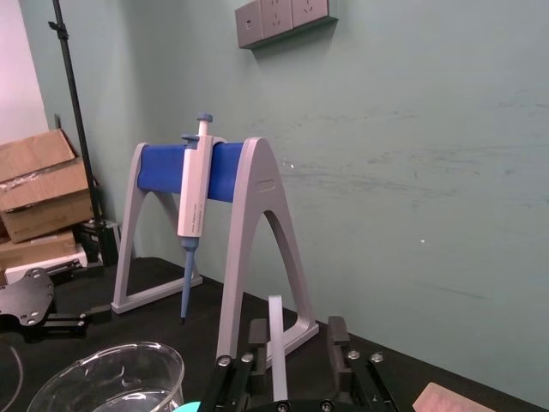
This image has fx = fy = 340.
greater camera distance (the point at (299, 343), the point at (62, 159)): The point at (62, 159).
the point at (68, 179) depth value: 1565 millimetres.
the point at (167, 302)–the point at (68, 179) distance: 1293 millimetres.
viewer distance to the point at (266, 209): 377 millimetres.
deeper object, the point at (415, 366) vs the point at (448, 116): The point at (448, 116).
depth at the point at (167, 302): 587 millimetres.
